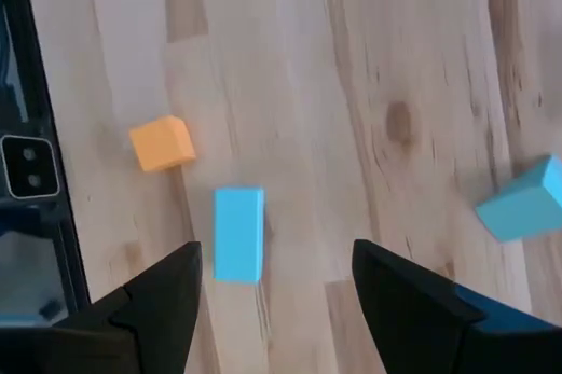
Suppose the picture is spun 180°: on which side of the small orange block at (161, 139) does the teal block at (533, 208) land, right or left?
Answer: Left
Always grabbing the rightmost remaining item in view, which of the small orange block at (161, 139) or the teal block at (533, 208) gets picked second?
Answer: The small orange block
